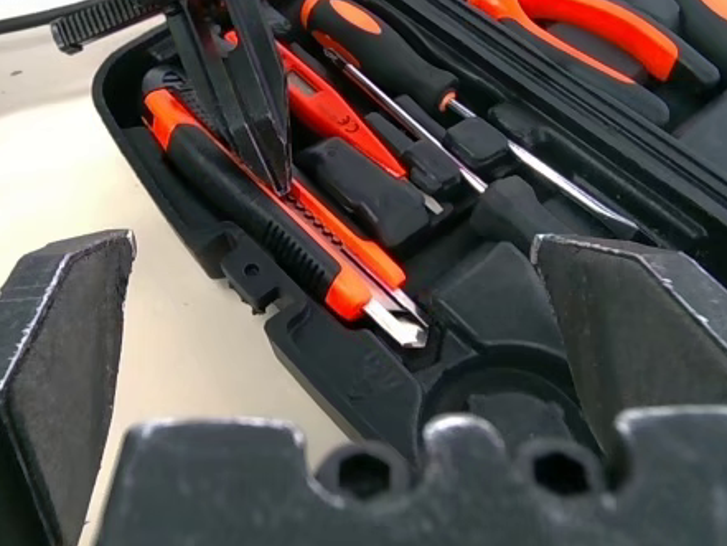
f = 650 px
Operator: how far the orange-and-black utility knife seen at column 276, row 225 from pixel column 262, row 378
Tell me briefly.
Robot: Just about 5.1 centimetres.
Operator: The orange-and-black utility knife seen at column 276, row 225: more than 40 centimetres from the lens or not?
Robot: Nope
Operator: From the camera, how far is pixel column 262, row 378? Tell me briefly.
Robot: Pixel column 262, row 378 sits about 21.6 centimetres away.
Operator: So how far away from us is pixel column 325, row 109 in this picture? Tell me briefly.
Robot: I'd estimate 25.8 centimetres.
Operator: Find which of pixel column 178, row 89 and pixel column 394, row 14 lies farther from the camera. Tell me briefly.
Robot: Pixel column 394, row 14 is farther.
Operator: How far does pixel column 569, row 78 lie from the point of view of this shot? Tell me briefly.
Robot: Roughly 26.3 centimetres.
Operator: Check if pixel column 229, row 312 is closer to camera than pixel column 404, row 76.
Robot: Yep
